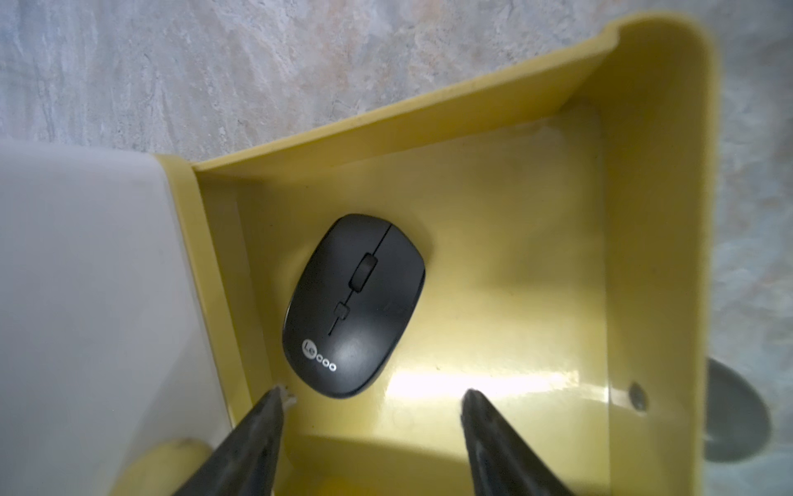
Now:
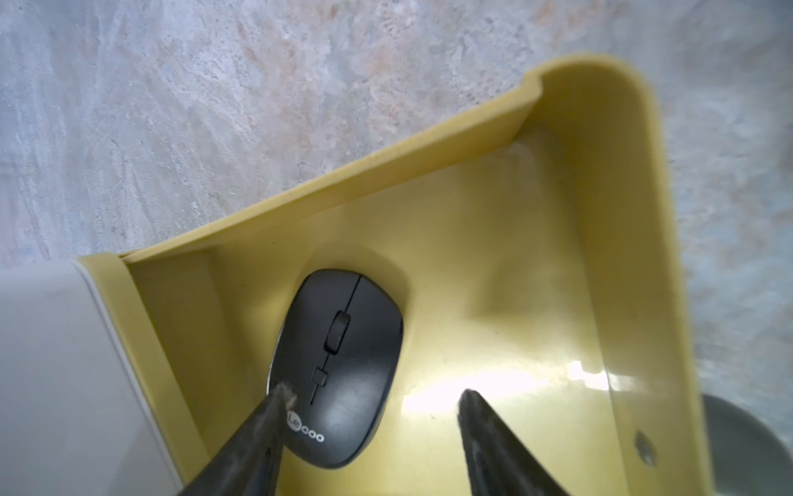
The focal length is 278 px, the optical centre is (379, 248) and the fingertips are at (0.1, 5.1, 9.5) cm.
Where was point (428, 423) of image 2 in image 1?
[431, 372]
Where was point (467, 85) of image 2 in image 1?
[508, 44]
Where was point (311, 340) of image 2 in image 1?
[336, 277]
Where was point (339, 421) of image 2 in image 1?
[352, 354]
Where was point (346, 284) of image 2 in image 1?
[377, 230]
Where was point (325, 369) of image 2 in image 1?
[347, 304]
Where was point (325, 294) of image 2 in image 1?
[354, 237]
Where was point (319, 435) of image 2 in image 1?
[332, 364]
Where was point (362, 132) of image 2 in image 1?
[400, 77]
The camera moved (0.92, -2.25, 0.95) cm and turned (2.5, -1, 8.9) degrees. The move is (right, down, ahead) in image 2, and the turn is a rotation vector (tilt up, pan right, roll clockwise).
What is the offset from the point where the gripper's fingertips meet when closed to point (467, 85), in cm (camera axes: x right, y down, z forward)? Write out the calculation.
Match in image 1: (508, 44)
Lens distortion: small
Corrected for the turn = (508, 44) rotated by (-2.5, 1, -8.9) degrees = (478, 44)
Shift in y = 44 - 85 = -41 px
Pixels from centre = 44 - 248 = -204 px
Depth = (focal length * move down - pixels from centre * move ahead) / shift = (278 * (-2.25) - (-204) * 0.95) / (-41) = (-625.5 - (-193.8)) / (-41) = -431.7 / (-41) = 10.5 cm
Right of the camera ≈ 3.3 cm
Down from the camera ≈ -5.8 cm
From the fingertips = (right, down, depth) - fingertips = (3.3, -5.8, 10.5) - (0.1, 5.1, 9.5) = (3.2, -10.9, 1.0) cm
Is that point where the fingertips would close? no
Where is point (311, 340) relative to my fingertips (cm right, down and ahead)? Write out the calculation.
Match in image 1: (336, 277)
Lens distortion: small, but non-square pixels can throw off triangulation
Depth ≈ 13.9 cm
Right of the camera ≈ -3.4 cm
Down from the camera ≈ 4.3 cm
From the fingertips = (right, down, depth) - fingertips = (-3.4, 4.3, 13.9) - (0.1, 5.1, 9.5) = (-3.5, -0.8, 4.4) cm
Is that point where the fingertips would close? no
